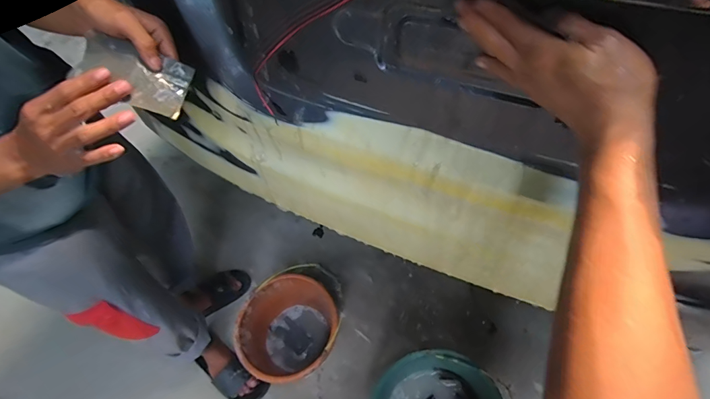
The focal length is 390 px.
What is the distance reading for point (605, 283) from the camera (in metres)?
0.24

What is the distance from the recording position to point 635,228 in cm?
25.1

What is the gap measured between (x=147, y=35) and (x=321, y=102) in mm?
198

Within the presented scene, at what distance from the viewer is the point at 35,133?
1.351 ft

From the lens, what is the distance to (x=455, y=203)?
47.9 centimetres

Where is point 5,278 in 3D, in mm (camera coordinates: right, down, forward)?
(-534, 120, 602)

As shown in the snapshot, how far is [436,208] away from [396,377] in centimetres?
68.6

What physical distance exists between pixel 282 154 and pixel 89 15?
0.27m

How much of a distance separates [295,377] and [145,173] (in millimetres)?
605

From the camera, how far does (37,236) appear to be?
599 mm

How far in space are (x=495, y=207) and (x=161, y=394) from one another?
114.0cm

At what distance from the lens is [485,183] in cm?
43.4

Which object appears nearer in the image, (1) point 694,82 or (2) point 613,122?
(2) point 613,122

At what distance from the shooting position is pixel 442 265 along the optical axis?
2.001 ft

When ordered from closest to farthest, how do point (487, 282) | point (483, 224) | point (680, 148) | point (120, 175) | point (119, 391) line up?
point (680, 148) < point (483, 224) < point (487, 282) < point (120, 175) < point (119, 391)

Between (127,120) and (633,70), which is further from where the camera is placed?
(127,120)

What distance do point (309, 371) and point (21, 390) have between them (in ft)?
3.29

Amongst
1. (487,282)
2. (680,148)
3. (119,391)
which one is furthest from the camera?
(119,391)

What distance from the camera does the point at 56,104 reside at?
0.40 metres

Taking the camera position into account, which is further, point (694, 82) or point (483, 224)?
point (483, 224)

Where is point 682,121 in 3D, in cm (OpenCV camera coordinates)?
(28.0, -6.6, 33.6)

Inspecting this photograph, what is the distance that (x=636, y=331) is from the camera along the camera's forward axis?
0.745 feet

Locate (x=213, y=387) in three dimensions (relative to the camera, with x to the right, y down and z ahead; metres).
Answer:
(-0.418, 0.553, 1.162)
